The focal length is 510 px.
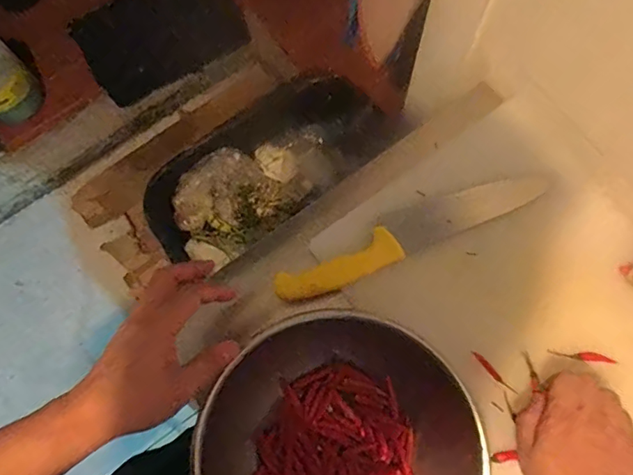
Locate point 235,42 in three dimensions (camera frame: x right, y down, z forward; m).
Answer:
(-0.222, -0.532, 1.390)

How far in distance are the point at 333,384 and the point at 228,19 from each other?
3.726ft

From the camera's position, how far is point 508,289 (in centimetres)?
55.2

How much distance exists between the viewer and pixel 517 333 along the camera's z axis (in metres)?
0.54

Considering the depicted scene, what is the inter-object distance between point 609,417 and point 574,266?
0.17 meters

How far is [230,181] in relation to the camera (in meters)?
0.90

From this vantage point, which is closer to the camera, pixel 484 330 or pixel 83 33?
pixel 484 330

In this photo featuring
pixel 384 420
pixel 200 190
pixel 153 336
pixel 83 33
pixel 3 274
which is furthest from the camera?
pixel 3 274

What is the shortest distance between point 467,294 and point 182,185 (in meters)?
0.54

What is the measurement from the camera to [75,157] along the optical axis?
4.424 feet

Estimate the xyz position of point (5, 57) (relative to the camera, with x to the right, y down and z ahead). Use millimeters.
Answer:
(-676, -391, 1110)

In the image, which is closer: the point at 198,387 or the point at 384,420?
the point at 198,387

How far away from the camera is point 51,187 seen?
4.496ft

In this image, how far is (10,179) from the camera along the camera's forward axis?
49.79 inches

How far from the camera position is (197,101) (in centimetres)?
143.1

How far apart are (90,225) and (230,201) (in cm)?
66.0

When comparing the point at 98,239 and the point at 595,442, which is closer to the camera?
the point at 595,442

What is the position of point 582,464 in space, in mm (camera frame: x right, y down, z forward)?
(218, 186, 418)

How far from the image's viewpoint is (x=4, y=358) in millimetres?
1363

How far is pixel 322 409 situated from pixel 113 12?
1.13 metres

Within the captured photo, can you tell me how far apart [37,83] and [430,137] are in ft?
3.31

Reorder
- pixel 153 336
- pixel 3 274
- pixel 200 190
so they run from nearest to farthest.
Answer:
pixel 153 336
pixel 200 190
pixel 3 274

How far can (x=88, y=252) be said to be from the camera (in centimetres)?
138.6
